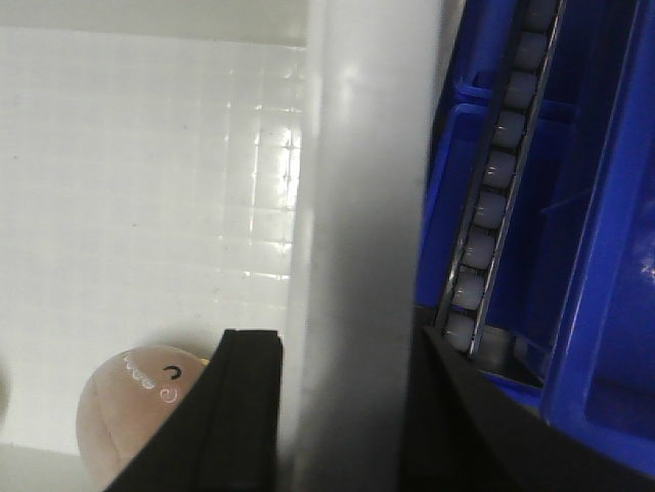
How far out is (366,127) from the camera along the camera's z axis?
7.3 cm

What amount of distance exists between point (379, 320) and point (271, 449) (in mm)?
25

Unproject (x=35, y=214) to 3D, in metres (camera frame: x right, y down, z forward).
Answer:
(-0.177, -0.008, 0.314)

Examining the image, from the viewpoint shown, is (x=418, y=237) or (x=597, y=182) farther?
(x=597, y=182)

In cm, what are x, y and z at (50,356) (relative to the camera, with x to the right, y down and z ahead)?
(-17.0, 7.9, 31.9)

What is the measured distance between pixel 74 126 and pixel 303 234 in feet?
0.921

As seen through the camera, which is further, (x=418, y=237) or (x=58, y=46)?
(x=58, y=46)

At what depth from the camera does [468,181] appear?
0.431 m

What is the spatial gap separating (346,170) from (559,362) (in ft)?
0.762

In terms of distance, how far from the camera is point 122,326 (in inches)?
12.31

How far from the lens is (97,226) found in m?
0.310

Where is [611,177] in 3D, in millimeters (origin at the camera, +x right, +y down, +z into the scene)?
(148, -26, 268)

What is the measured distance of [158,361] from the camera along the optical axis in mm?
247

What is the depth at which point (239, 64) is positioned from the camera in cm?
29.2

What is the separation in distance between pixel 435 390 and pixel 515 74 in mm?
423

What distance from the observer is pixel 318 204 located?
7.4 cm

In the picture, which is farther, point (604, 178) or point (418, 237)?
point (604, 178)

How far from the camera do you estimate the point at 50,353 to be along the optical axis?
1.047 feet

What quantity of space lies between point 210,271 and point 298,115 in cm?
10.4

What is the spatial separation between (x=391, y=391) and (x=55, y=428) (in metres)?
0.318

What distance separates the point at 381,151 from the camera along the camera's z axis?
2.89 inches
